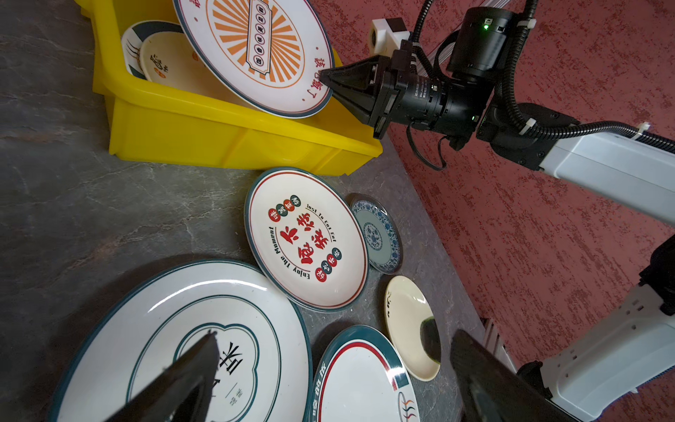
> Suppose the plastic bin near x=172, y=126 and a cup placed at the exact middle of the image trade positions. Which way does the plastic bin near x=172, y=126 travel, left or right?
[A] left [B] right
[B]
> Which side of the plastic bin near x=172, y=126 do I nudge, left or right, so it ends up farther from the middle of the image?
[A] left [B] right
[B]
